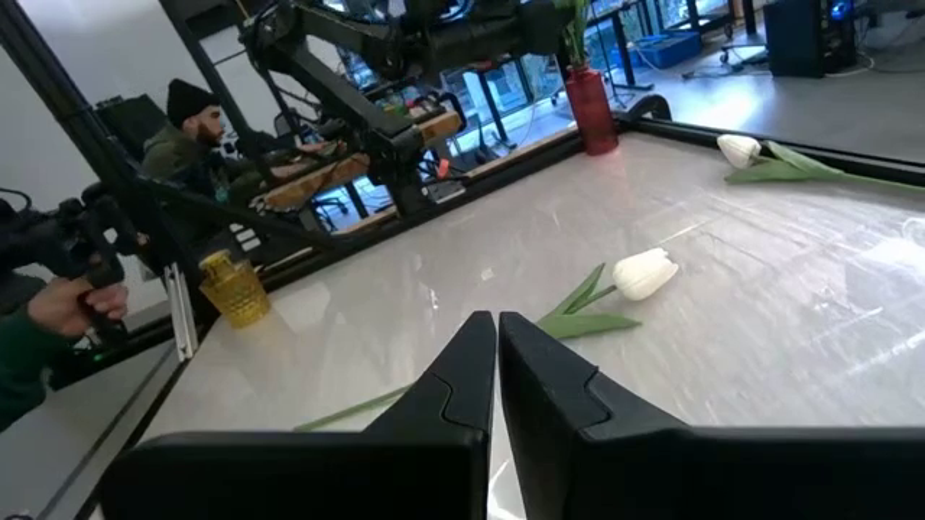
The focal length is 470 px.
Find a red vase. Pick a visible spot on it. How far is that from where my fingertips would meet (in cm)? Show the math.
Where the fingertips would meet: pixel (508, 337), depth: about 10.9 cm
Red vase: pixel (586, 93), depth: about 62.9 cm
Ahead = object depth - fingertip depth = 62.9 - 10.9 = 52.0 cm
Right of the fingertips: about 15.6 cm
Down from the fingertips: about -24.0 cm
Distance = sqrt(ahead^2 + right^2 + down^2) = sqrt(52.0^2 + 15.6^2 + (-24.0)^2) = 59.4 cm
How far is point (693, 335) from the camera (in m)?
0.314
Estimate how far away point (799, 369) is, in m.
0.260
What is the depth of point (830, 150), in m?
0.430
